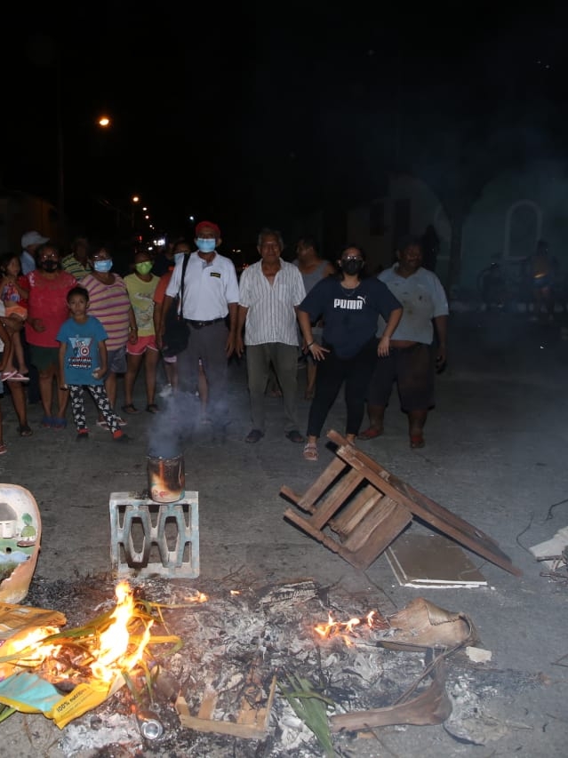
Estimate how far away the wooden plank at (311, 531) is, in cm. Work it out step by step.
Opposite edges: (285, 510), (339, 548)
Real size ≈ 40.9 cm
Size in the image = √((339 − 285)² + (548 − 510)²) = 66 px
Focal length ≈ 740 px
Distance = focal length × real size / size in the image = 740 × 40.9 / 66 = 458.6 cm
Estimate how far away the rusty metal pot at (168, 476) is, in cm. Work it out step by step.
Opposite edges: (165, 457), (165, 503)
Real size ≈ 27.3 cm
Size in the image = 503 − 457 = 46 px
Distance = focal length × real size / size in the image = 740 × 27.3 / 46 = 439.2 cm
